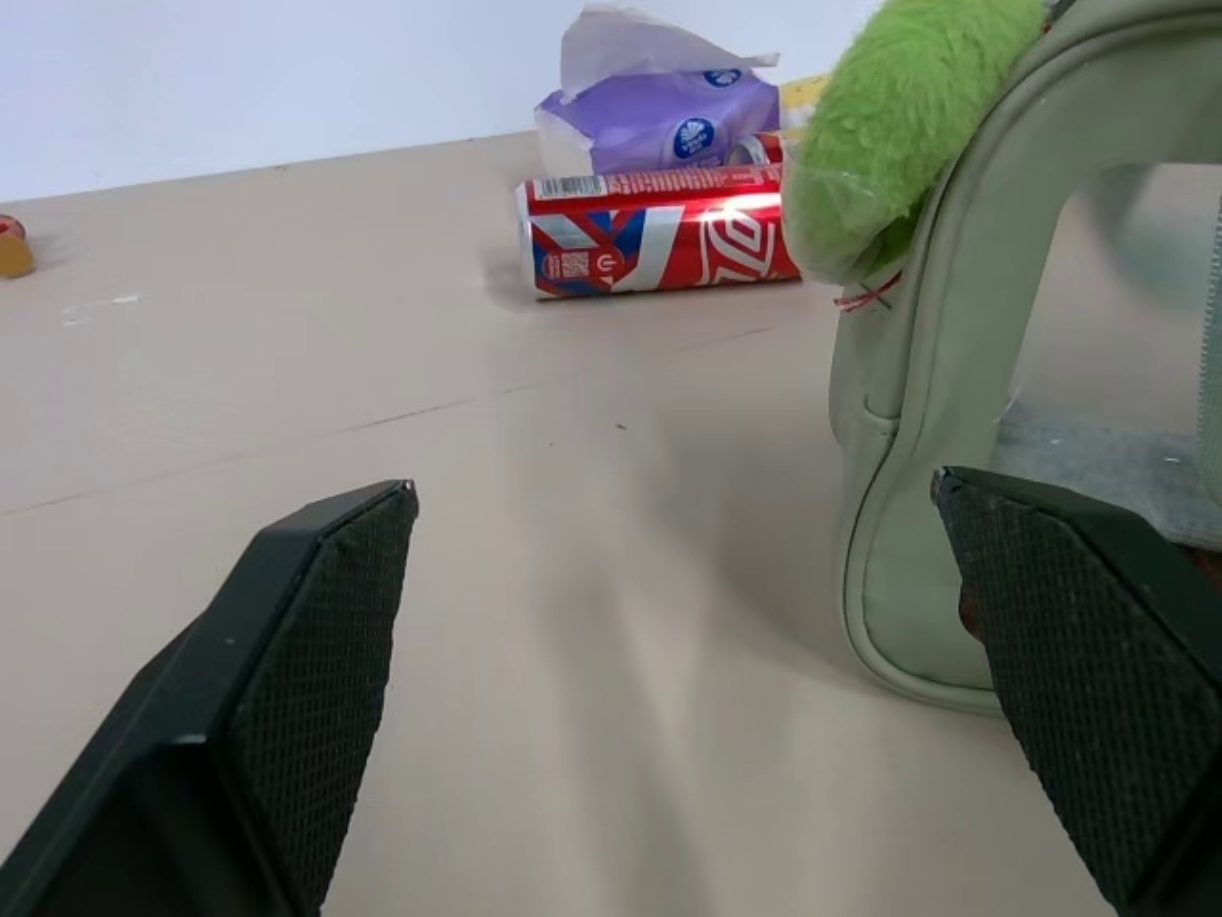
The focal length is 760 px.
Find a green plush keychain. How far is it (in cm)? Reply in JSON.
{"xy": [909, 94], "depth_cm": 11.5}
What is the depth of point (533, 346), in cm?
33.2
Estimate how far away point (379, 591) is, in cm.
8.6
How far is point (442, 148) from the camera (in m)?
0.586
